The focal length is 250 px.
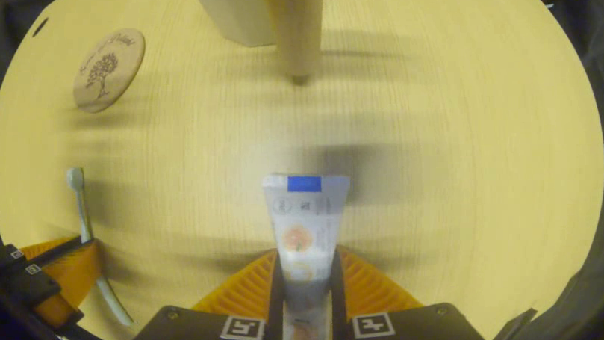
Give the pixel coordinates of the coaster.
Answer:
(109, 70)

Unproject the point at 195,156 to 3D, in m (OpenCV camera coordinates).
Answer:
(-0.069, -0.009, 0.145)

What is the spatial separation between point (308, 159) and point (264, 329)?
108 mm

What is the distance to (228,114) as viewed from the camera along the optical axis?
0.478ft

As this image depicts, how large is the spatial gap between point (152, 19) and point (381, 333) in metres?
0.287

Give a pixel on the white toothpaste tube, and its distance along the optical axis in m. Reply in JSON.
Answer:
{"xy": [302, 232], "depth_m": 0.122}

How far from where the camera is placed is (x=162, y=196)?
5.67 inches

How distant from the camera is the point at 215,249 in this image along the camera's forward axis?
0.145 meters

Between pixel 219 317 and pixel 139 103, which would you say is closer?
pixel 219 317

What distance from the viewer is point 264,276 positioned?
0.366 feet

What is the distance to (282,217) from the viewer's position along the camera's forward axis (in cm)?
12.1

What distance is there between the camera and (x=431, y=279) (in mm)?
146

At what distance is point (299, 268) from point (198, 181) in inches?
3.40

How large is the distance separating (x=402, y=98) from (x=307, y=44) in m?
0.083

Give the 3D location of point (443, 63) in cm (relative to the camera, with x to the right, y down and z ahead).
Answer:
(11.1, -9.3, 14.7)

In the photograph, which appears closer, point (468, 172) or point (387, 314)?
point (387, 314)

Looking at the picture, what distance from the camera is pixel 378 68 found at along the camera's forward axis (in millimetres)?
147

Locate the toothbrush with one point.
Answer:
(84, 218)

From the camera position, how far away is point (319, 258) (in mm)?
123
